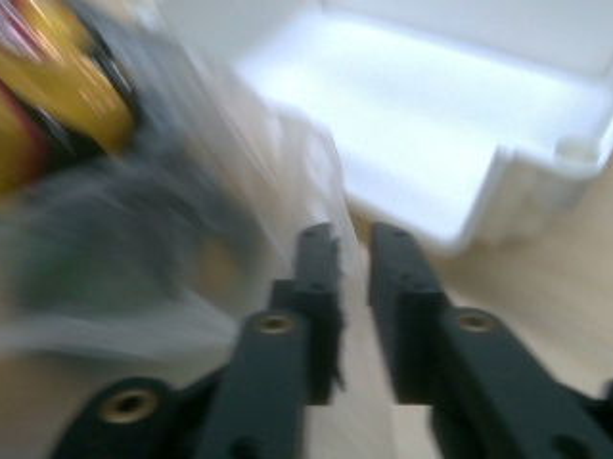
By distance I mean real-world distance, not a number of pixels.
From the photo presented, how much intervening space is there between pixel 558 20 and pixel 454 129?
10.3 centimetres

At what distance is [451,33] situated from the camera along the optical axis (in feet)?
1.090

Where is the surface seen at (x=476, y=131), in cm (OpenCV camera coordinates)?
(11.4, -6.6, 27.7)

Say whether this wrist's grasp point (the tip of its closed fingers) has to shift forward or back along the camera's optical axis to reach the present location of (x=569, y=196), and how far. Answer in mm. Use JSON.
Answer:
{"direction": "forward", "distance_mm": 56}

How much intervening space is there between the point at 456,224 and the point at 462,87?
124mm

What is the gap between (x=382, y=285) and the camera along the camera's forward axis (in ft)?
0.284

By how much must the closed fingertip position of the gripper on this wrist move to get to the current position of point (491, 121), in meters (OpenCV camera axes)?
(0.115, -0.080, 0.168)

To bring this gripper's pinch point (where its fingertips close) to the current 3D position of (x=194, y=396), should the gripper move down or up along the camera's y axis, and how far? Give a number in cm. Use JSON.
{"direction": "down", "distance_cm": 1.8}

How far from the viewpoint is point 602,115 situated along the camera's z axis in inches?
10.47

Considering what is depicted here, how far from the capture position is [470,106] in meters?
0.291

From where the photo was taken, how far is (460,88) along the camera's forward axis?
0.303m

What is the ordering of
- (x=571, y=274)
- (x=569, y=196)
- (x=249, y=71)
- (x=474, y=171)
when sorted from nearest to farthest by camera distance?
(x=569, y=196)
(x=571, y=274)
(x=474, y=171)
(x=249, y=71)

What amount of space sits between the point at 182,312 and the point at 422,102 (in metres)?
0.223

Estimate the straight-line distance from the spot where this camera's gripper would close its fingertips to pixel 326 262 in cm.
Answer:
2.4

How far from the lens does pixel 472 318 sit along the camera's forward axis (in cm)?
7.2

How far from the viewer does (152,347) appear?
0.180 meters

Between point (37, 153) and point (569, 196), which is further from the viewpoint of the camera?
point (569, 196)

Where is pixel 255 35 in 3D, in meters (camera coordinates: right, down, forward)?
(-0.044, -0.171, 0.365)

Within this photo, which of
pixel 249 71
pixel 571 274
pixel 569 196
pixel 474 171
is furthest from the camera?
pixel 249 71

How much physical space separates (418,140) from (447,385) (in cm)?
23.5

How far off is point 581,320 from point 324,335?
17.8cm

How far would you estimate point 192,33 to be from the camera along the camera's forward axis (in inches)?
12.51

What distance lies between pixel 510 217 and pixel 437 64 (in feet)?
0.593

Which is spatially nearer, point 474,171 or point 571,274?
point 571,274

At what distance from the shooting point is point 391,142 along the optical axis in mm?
283

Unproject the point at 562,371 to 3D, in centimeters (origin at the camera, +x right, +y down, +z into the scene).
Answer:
(11.6, 6.5, 18.6)

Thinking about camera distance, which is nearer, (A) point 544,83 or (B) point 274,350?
(B) point 274,350
